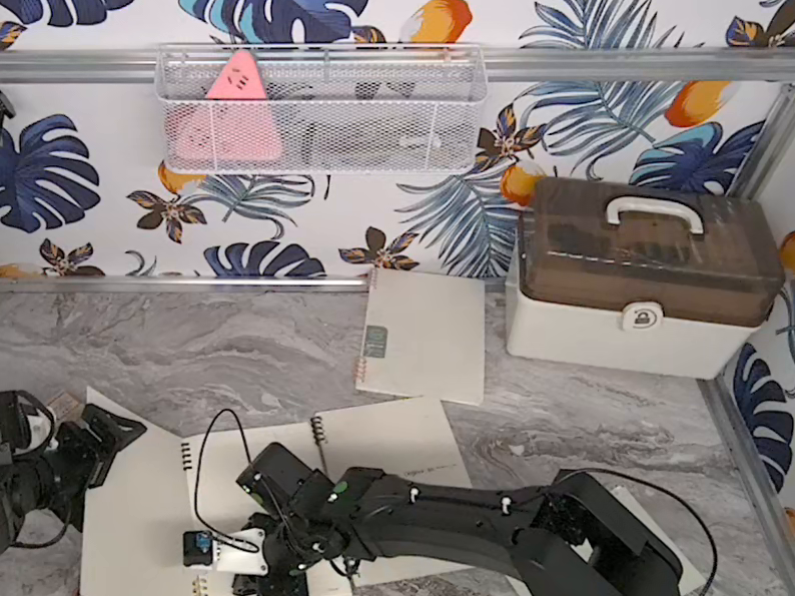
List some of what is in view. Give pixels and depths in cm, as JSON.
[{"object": "pink triangle ruler", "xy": [236, 124], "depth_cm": 88.7}]
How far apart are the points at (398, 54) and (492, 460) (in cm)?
55.1
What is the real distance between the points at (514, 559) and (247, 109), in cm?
65.6
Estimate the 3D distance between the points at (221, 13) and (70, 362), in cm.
54.4
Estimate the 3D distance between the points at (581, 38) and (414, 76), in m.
0.215
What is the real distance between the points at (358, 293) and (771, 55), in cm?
63.9
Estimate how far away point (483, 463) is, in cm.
102.8
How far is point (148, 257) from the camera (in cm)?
125.5
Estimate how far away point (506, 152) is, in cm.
108.5
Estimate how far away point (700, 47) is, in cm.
95.4
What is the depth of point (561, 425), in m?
1.067
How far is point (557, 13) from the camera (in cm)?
91.4
